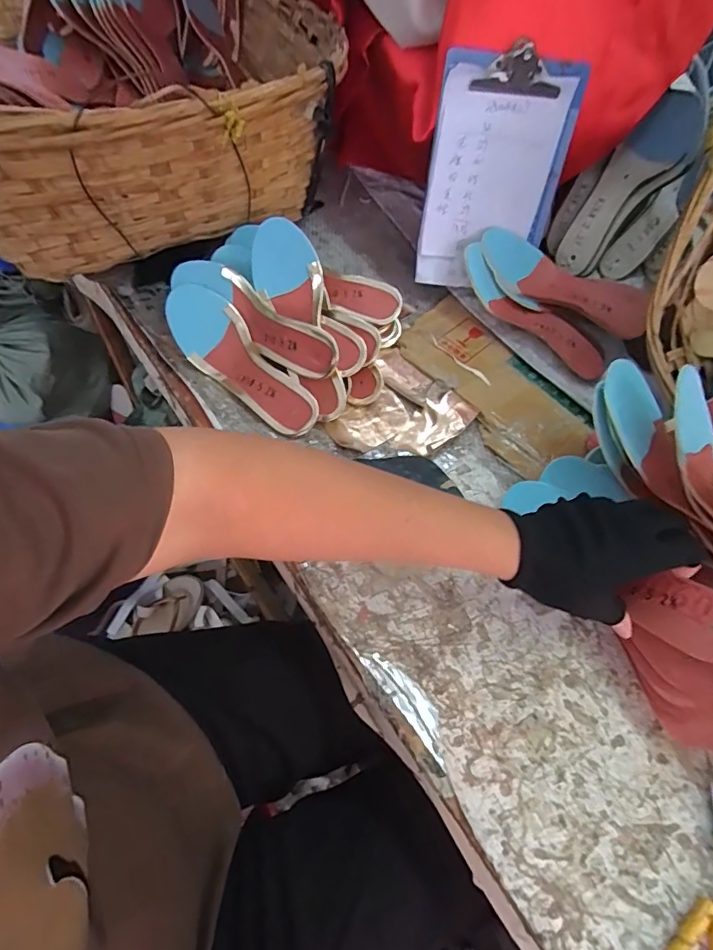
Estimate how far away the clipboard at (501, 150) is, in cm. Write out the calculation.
Edges: (504, 52), (467, 287)
Real size ≈ 26.5 cm
Size in pixels = √((504 − 467)² + (287 − 52)²) = 238 px
Focal length ≈ 500 px
Distance from the camera = focal length × real size / size in pixels = 500 × 26.5 / 238 = 55.7 cm
